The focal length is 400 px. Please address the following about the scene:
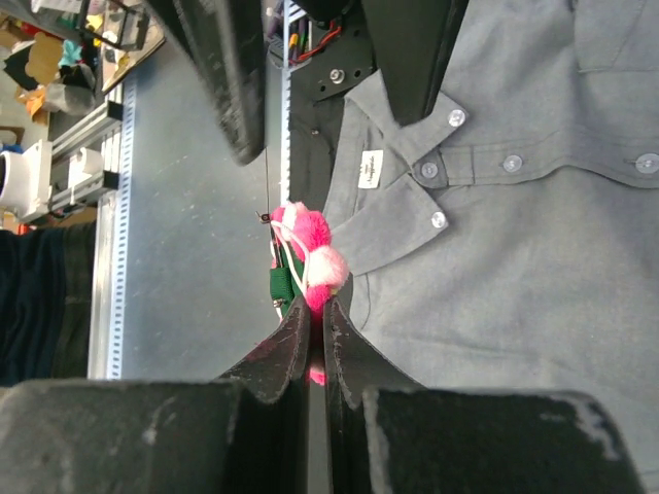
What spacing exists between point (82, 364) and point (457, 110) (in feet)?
2.883

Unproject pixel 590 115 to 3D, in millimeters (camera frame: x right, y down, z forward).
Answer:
(160, -82, 244)

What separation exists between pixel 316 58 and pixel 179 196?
0.875ft

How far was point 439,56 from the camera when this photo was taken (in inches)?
4.51

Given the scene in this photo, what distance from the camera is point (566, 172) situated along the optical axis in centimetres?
24.1

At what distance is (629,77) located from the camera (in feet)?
0.745

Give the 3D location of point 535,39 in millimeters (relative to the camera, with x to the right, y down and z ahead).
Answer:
(134, -137, 258)

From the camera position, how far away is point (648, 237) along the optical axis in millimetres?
220

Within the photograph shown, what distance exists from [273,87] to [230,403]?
45.3cm

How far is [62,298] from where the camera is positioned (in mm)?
913

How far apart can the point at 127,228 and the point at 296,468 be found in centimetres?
65.8

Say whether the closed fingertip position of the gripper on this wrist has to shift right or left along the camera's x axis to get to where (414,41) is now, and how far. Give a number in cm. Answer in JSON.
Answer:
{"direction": "right", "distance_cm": 2.9}

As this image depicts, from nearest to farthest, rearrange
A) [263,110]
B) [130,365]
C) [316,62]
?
[263,110] < [316,62] < [130,365]

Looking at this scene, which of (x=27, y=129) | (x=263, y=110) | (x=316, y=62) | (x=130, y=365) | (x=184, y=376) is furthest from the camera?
(x=27, y=129)

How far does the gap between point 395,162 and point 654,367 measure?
0.683 ft

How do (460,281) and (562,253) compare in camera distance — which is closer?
(562,253)

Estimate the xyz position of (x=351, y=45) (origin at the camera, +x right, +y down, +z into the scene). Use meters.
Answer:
(0.020, -0.187, 0.367)

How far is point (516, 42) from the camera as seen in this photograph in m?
0.265

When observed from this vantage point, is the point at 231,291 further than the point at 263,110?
Yes

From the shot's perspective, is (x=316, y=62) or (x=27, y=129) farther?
(x=27, y=129)

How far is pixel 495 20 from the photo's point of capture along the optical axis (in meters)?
0.270

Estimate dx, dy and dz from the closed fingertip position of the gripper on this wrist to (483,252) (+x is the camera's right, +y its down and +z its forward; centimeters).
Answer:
(11.1, -1.9, 13.1)

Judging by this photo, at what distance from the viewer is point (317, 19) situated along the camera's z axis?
0.375m

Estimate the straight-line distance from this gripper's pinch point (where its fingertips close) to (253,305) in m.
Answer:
0.294

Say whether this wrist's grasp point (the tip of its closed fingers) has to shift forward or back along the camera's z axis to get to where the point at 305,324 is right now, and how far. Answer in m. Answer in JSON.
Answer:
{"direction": "back", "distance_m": 0.035}

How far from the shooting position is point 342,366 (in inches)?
3.37

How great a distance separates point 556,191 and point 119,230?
24.69 inches
